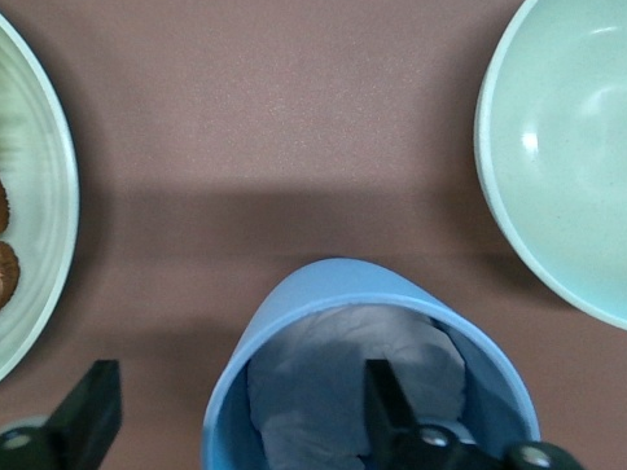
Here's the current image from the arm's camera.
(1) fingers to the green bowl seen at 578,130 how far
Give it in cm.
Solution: 15.9 cm
